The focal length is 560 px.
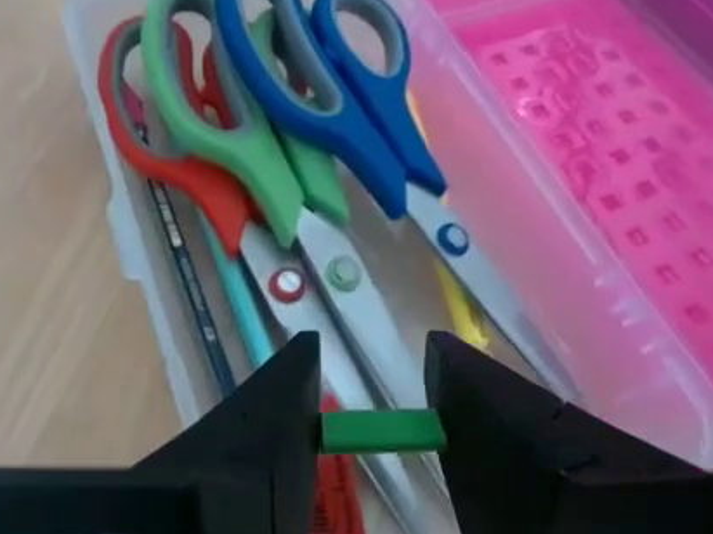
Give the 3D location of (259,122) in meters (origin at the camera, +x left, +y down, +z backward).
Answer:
(0.030, -0.045, -0.172)

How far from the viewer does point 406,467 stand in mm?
154

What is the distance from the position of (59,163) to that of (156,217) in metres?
0.05

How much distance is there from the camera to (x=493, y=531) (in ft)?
0.25

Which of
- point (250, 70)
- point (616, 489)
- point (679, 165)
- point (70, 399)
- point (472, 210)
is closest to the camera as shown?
point (616, 489)

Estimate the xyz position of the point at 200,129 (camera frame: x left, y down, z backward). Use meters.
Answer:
(0.047, -0.041, -0.164)

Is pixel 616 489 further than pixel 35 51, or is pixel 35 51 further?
pixel 35 51

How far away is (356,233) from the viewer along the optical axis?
18.1cm

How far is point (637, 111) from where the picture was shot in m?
0.26

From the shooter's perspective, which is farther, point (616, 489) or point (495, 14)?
point (495, 14)

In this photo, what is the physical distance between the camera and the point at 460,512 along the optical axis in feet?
0.29

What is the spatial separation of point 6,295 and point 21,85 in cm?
8.9

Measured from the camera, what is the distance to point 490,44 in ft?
0.84

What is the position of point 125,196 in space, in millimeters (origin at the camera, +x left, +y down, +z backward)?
(60, -18, -142)

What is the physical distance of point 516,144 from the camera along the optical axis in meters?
0.19

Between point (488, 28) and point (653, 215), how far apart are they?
4.33 inches

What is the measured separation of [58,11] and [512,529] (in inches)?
9.95

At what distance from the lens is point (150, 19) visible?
177mm

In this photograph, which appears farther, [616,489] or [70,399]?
[70,399]

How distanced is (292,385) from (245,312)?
0.09 metres

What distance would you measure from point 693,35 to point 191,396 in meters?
0.28

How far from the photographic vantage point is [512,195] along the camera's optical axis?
0.620ft

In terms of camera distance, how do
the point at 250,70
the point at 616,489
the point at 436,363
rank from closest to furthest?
1. the point at 616,489
2. the point at 436,363
3. the point at 250,70
